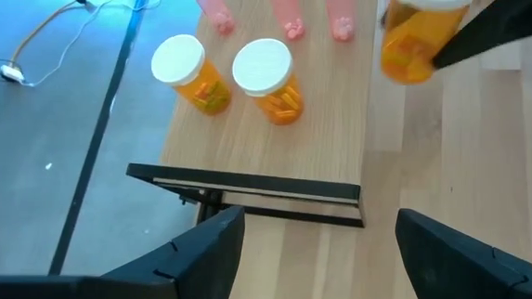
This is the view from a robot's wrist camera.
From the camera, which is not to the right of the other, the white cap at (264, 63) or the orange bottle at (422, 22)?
the white cap
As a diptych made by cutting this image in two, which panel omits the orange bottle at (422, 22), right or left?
left
